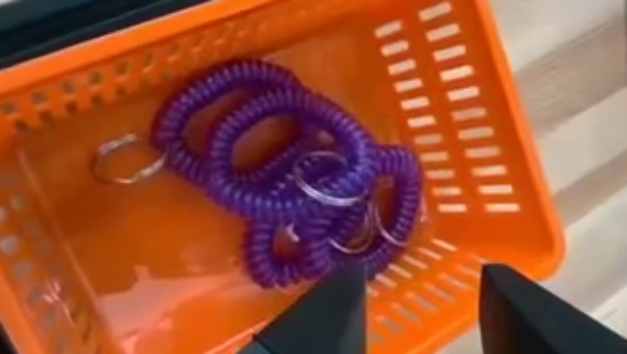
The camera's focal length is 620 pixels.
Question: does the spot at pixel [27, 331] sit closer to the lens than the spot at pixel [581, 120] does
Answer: yes

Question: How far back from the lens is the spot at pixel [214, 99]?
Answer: 0.201 m

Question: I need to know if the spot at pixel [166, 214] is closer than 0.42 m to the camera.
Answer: yes

